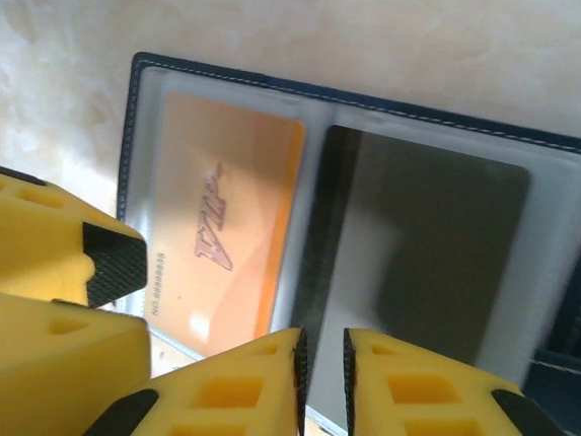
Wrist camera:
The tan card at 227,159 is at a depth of 12 cm.
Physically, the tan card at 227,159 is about 8 cm in length.
